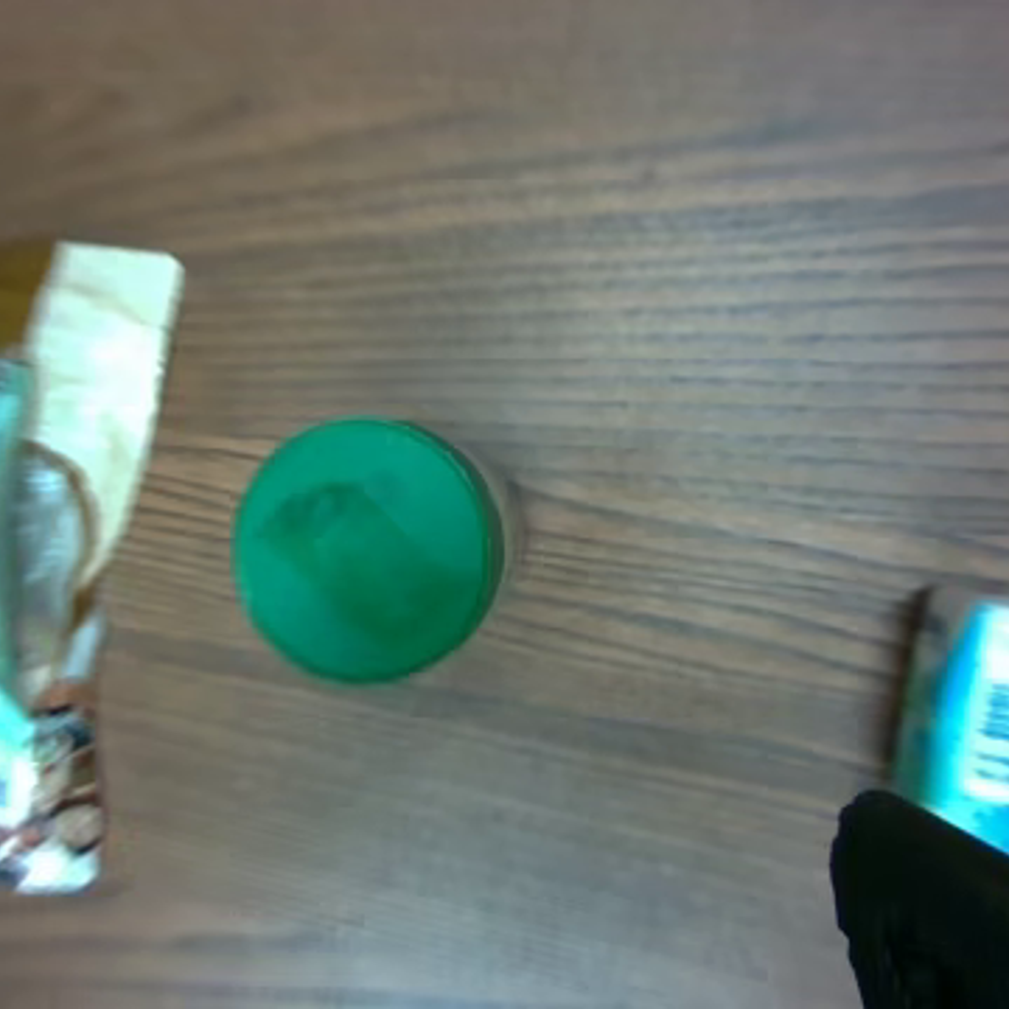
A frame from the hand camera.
The smooth green plastic lid measures 6.7 cm across.
Looking through the camera, the smooth green plastic lid is about 22.1 cm away.
